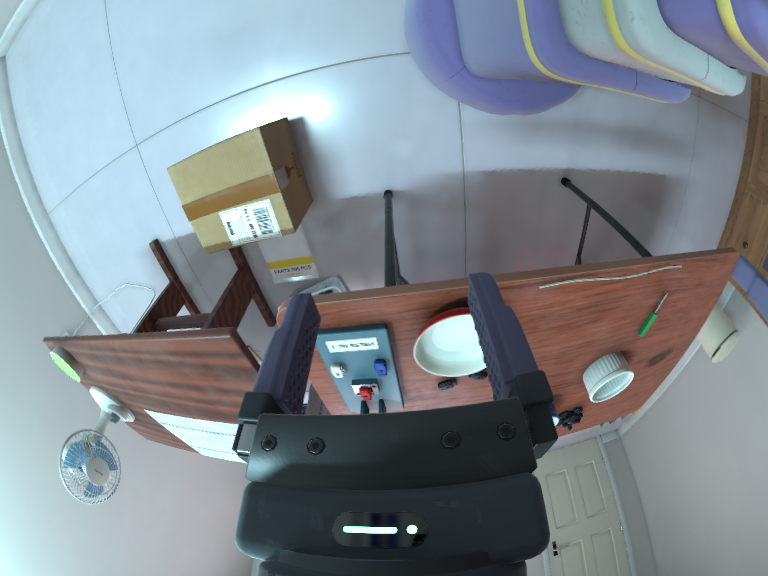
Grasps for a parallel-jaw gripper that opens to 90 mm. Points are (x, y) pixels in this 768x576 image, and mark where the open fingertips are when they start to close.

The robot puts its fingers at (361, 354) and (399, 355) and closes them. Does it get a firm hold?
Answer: No

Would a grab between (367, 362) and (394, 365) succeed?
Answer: Yes

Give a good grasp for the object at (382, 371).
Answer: [[366, 365], [395, 365]]

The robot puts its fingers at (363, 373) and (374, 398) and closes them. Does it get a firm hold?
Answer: Yes

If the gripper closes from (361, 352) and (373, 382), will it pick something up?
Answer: No

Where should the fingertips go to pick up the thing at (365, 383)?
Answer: [[346, 388], [386, 385]]

